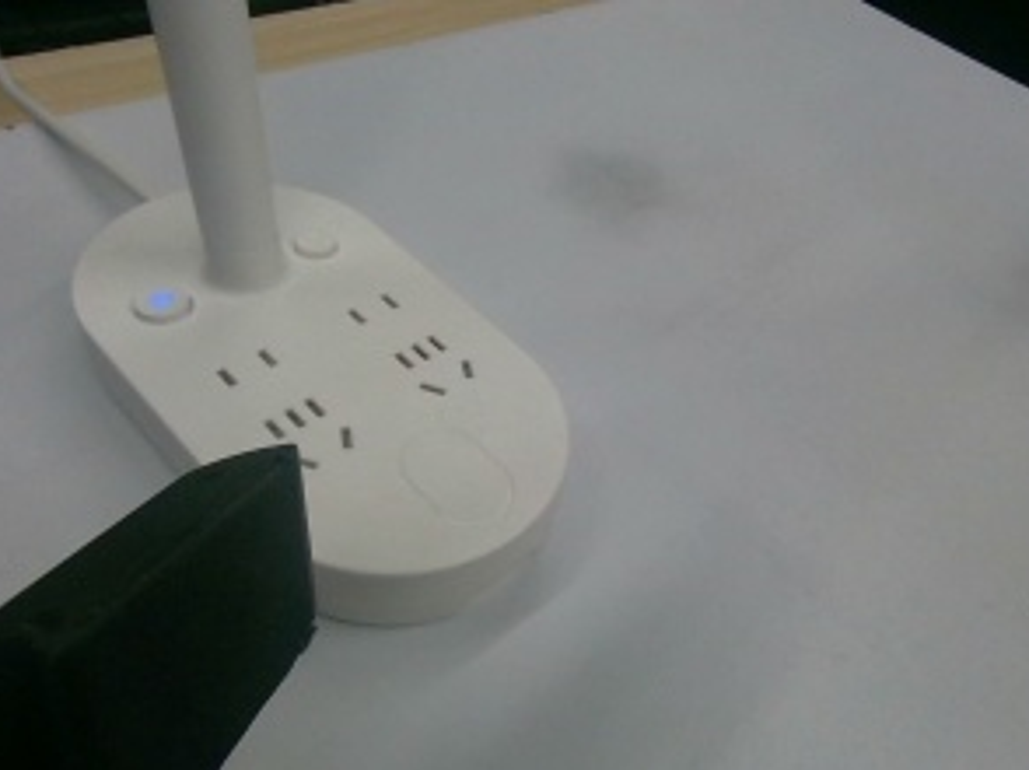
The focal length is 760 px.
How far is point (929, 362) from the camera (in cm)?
33.5
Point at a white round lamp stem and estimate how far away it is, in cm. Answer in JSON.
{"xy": [204, 43], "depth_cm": 18.1}
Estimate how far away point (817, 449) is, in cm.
28.6
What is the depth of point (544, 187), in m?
0.362
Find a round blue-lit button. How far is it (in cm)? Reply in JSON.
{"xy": [166, 302], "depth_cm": 22.7}
